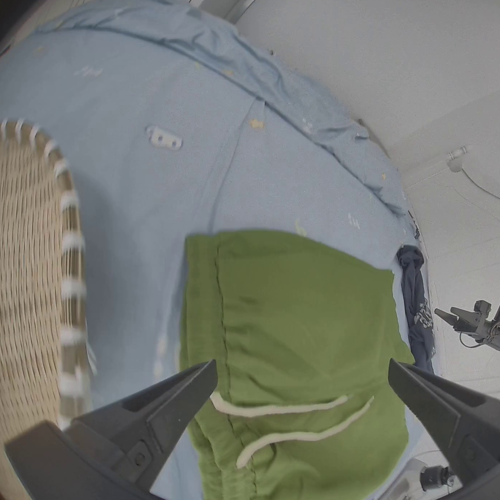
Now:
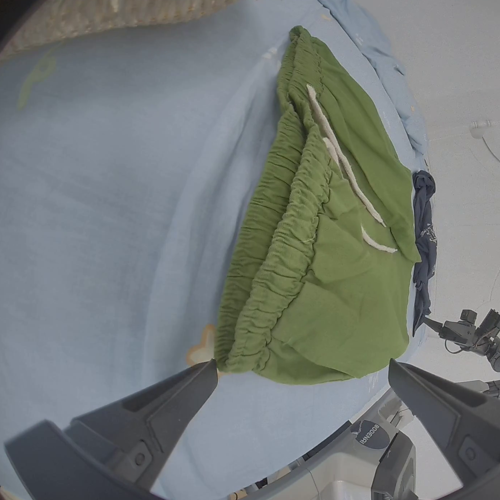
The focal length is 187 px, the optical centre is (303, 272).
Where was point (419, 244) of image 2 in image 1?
[413, 334]
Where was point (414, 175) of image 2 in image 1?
[398, 255]
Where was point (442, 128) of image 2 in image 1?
[419, 170]
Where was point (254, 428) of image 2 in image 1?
out of view
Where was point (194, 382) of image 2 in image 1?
on the gripper
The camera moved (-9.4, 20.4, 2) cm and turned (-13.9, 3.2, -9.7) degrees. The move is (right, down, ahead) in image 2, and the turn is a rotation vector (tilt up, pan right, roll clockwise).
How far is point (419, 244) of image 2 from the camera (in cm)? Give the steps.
Same point in image 1: (413, 334)
Lens distortion: too large to triangulate
Estimated depth ≈ 54.2 cm
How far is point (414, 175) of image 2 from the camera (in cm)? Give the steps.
Same point in image 1: (398, 255)
Lens distortion: too large to triangulate
Estimated depth ≈ 57.1 cm
